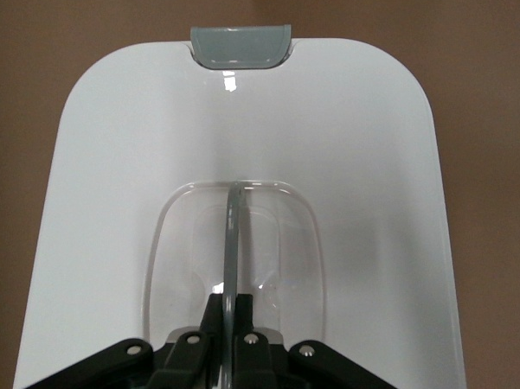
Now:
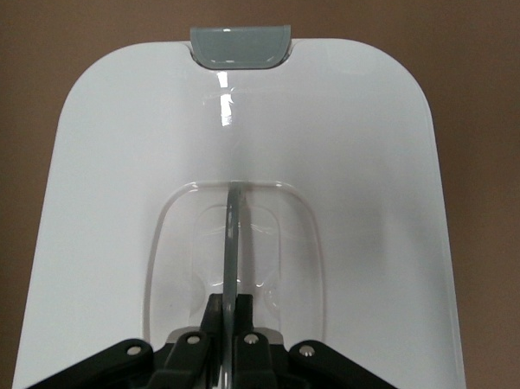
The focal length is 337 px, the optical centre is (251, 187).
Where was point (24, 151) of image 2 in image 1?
[15, 219]
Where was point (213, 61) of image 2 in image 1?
moved
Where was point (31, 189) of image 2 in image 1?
[19, 253]
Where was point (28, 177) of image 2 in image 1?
[17, 242]
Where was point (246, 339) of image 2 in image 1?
on the gripper
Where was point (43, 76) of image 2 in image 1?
[36, 153]
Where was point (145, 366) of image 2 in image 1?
on the gripper
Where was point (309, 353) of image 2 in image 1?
on the gripper
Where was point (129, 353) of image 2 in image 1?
on the gripper
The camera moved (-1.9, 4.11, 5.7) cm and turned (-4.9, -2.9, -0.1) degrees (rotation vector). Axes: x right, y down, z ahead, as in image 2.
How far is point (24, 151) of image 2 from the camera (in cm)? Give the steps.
Same point in image 1: (15, 219)
Lens distortion: small
Without the rotation = (15, 219) rotated by (4.9, 2.9, 0.1) degrees = (40, 189)
Shift in y = 189 - 151 = 38 px
Pixels from centre = 189 - 187 = 2 px
Depth = (focal length · move down - pixels from centre · move ahead) / shift = (337 · 4.11 - 2 · 5.7) / 38 = (1385.07 - 11.4) / 38 = 1373.67 / 38 = 36.1 cm
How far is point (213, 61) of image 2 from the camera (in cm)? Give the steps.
Same point in image 1: it moved, so can't triangulate
Estimated depth ≈ 21.0 cm
